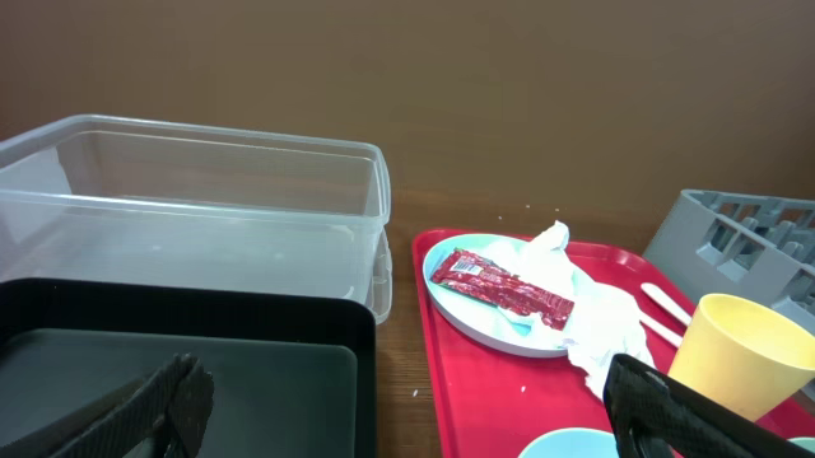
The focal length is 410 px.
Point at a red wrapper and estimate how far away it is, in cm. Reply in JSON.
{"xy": [467, 272], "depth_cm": 41.4}
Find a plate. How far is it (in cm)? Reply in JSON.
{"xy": [476, 318], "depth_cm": 38.3}
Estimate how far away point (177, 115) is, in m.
0.54
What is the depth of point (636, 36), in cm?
55.1
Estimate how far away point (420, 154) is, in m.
0.60
